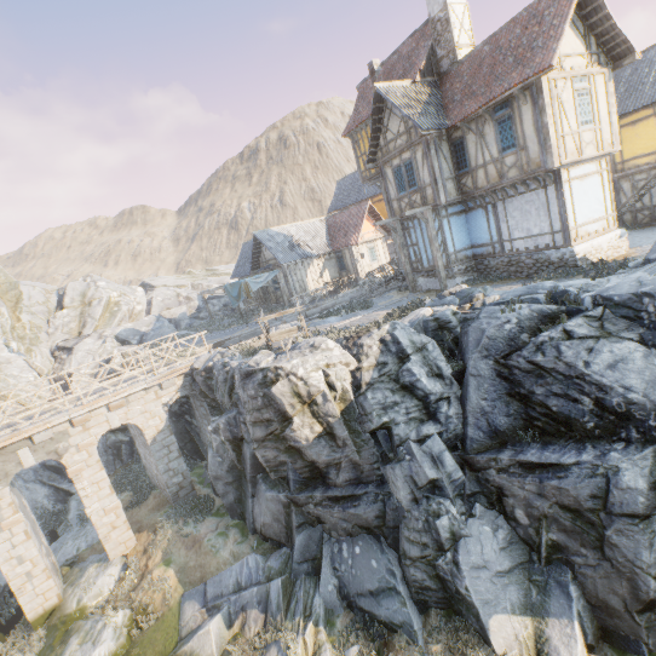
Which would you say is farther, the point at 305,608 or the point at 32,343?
the point at 32,343

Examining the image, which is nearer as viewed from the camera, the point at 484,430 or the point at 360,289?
the point at 484,430

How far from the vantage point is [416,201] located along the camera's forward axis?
748 inches

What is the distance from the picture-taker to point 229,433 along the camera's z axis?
1563cm

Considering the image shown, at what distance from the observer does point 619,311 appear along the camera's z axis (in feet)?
33.4

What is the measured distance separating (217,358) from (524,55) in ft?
55.1

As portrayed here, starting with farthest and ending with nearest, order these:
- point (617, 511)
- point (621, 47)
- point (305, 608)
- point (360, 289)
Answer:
point (360, 289), point (621, 47), point (305, 608), point (617, 511)

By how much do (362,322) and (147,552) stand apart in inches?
527

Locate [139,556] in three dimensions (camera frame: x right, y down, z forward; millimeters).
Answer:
(-7987, 9705, 16427)

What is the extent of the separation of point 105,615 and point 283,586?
6361mm

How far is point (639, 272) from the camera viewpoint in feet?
36.8

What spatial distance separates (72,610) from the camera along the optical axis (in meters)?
14.7

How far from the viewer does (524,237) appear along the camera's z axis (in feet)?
53.6

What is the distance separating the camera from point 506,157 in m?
15.3

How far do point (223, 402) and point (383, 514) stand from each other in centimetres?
797

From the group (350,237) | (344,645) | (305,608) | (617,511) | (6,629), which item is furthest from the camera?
(350,237)

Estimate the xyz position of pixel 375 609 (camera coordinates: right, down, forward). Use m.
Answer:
(1.41, 8.27, 11.22)

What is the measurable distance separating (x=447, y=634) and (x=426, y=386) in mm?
6620

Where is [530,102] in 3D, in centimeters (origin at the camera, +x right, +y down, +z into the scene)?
(723, -803, 1381)

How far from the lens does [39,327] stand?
108 ft

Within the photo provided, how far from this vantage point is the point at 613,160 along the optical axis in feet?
68.8

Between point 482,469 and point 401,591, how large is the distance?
4.22 m

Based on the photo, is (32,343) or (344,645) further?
(32,343)
